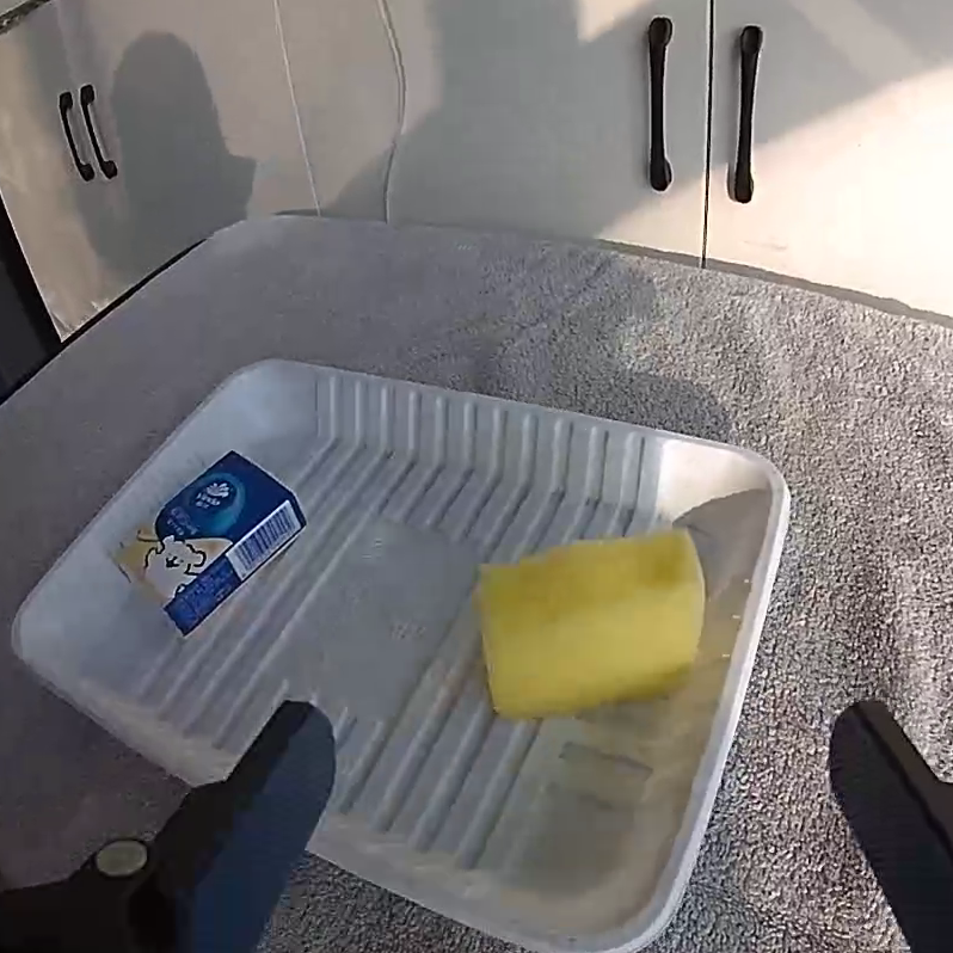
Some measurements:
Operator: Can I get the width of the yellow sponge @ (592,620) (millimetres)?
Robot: The yellow sponge @ (592,620): about 64 mm.
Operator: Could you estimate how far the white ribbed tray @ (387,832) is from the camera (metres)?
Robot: It's about 0.213 m away.
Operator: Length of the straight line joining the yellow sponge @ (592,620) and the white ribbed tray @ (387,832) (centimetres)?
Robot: approx 9.8 cm
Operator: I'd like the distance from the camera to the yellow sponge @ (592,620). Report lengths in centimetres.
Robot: About 20.3 cm.
